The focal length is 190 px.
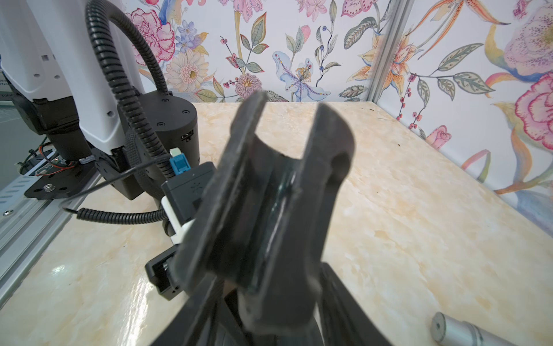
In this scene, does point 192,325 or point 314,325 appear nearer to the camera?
point 192,325

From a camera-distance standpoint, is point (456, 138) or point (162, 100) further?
point (456, 138)

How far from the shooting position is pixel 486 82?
0.387 metres

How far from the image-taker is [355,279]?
0.236 m

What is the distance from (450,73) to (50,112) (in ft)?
2.518

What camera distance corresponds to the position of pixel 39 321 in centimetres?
19.3

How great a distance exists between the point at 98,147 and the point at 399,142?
0.565m

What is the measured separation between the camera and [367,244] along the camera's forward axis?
0.271 metres

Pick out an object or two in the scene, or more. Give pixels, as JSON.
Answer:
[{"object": "mic clip", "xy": [269, 195]}]

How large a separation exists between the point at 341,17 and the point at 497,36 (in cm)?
34.4

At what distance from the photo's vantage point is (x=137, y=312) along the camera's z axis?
200 mm

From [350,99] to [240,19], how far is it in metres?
0.441

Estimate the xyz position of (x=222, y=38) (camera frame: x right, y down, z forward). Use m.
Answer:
(-0.137, -0.344, 0.561)

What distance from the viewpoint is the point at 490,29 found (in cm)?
37.7

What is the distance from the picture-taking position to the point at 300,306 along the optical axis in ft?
0.174

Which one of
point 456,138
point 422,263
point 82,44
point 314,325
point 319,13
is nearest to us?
point 314,325

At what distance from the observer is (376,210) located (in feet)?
1.034

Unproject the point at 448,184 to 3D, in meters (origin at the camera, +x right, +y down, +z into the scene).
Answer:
(0.342, 0.033, 0.369)
